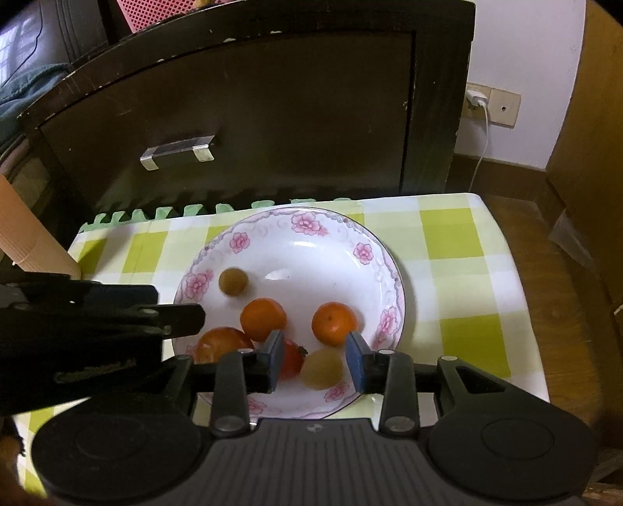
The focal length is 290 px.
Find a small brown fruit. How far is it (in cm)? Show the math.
Pixel: (232, 281)
Edges: (218, 282), (249, 282)
Apparent size = 249 - 218 = 31 px
True size ~ 2.7 cm
Depth = focal length * true size / apparent size = 290 * 2.7 / 31 = 25.3 cm
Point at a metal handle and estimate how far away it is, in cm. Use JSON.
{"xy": [177, 153], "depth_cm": 24.9}
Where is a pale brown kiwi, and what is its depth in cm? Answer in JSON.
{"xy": [323, 369], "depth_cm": 18.1}
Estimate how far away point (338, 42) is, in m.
0.168
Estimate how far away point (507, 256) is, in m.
0.229
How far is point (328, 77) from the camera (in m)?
0.195
